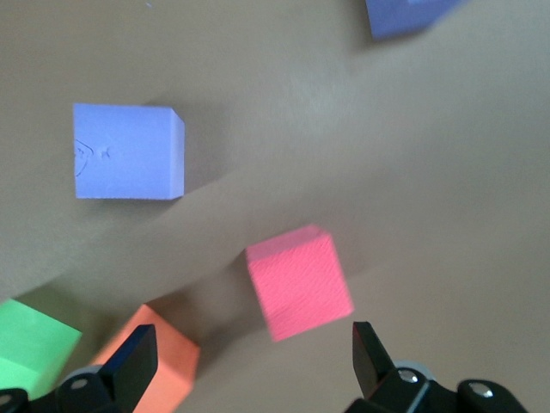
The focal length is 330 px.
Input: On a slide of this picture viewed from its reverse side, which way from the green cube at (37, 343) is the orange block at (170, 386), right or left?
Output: Left.
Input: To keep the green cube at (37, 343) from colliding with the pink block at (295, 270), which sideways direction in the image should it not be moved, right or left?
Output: Right.
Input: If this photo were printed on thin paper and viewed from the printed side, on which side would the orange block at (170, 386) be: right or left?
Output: Left.
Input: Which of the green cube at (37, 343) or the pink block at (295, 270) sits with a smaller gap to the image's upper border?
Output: The pink block.
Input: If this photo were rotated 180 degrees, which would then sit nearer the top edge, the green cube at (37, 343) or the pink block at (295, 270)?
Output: The green cube.
